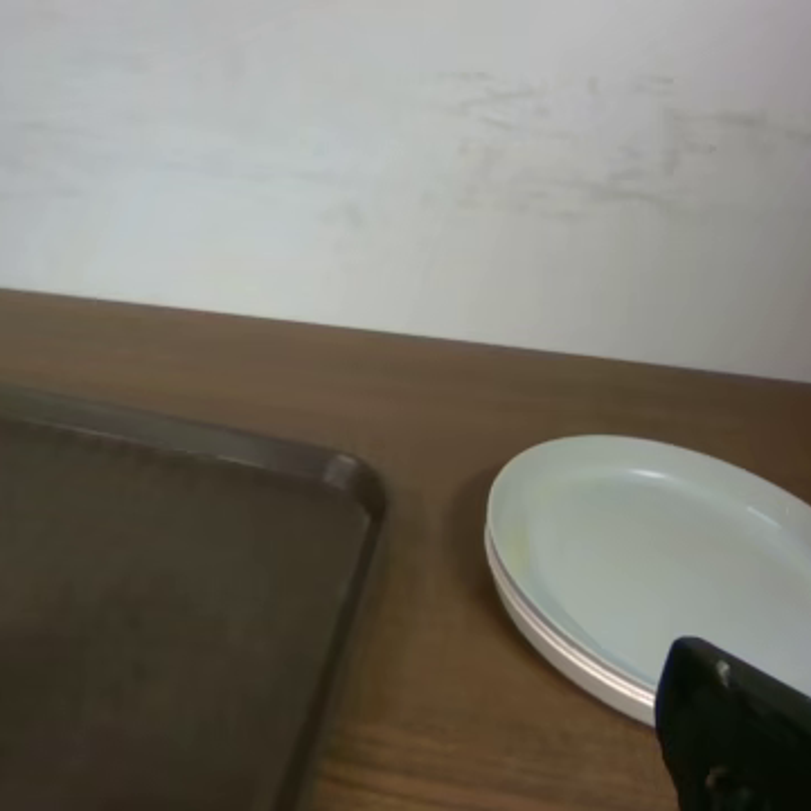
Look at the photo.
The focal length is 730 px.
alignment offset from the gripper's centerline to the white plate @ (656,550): 17.9 cm to the right and 15.5 cm down
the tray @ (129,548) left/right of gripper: left
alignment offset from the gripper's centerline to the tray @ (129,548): 9.0 cm to the left and 14.7 cm down
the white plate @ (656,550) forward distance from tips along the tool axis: 24.0 cm
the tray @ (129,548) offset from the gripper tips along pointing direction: 23.0 cm
